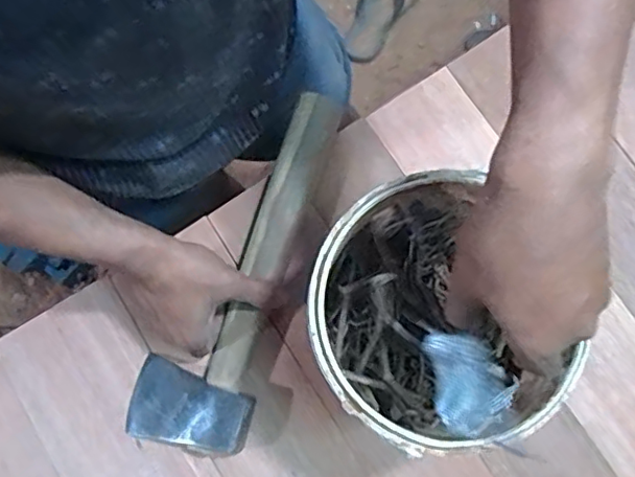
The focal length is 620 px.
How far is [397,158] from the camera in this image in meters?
0.61

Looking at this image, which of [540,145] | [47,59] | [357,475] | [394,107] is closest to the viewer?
[540,145]

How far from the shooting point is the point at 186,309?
0.50 m

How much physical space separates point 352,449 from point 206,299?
0.19 meters

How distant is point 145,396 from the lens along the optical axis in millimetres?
564

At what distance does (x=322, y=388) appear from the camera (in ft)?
1.87

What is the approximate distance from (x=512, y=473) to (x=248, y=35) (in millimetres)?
435

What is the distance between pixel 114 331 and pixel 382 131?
326mm

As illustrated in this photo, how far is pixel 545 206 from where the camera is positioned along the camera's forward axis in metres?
0.28

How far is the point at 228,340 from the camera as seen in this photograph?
0.56m

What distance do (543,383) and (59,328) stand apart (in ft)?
1.43

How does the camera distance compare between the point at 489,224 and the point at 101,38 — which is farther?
the point at 101,38

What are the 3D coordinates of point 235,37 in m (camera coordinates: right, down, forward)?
(-0.057, -0.140, 0.428)

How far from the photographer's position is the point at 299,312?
576 mm

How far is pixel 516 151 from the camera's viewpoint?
11.07 inches

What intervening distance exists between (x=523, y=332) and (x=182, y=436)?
33.8 centimetres

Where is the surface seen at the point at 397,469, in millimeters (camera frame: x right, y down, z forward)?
(71, 205, 550)

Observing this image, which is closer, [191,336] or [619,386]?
[191,336]

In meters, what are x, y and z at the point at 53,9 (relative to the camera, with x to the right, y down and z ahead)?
(-0.128, -0.111, 0.300)

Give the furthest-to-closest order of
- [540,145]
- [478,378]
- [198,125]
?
1. [198,125]
2. [478,378]
3. [540,145]

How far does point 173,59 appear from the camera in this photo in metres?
0.40

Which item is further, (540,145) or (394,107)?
(394,107)

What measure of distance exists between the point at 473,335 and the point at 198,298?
0.24 meters
